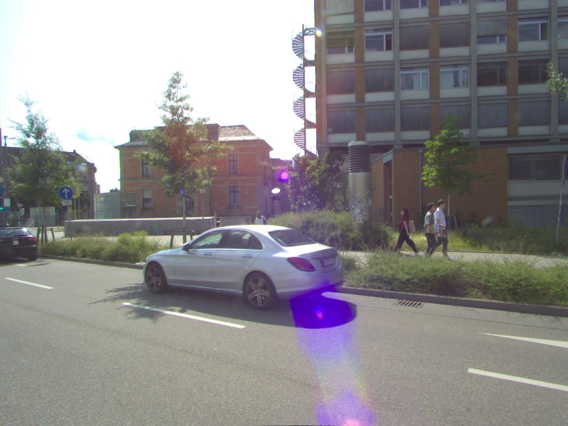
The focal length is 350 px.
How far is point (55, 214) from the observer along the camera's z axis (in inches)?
3174

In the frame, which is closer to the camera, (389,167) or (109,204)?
(389,167)

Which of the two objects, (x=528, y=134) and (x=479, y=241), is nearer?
(x=479, y=241)

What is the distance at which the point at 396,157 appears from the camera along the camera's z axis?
20781 mm

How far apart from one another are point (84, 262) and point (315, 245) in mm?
10970

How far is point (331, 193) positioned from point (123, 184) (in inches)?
1246

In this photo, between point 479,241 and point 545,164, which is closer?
point 479,241

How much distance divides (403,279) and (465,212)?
15.3 meters

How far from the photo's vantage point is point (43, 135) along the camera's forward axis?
61.5ft

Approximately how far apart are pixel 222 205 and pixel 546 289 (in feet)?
142

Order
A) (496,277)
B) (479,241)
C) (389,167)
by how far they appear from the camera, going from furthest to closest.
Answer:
(389,167)
(479,241)
(496,277)

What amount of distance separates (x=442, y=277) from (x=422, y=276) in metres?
0.46

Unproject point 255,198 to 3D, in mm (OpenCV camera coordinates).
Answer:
(-3801, -1826, 46415)

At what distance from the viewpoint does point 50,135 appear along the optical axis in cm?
1882

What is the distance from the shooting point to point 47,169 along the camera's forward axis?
18.8 metres

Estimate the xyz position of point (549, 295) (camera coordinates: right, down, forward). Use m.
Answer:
(4.53, 1.35, 5.75)

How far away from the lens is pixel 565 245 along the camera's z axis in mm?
11212

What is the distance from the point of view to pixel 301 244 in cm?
608

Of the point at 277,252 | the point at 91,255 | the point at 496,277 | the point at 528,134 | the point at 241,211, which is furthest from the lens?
the point at 241,211

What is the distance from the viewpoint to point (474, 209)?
19862mm

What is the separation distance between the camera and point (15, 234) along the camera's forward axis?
45.3ft

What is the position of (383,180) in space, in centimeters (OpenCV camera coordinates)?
(675, -213, 2341)

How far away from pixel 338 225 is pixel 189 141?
22.5 ft
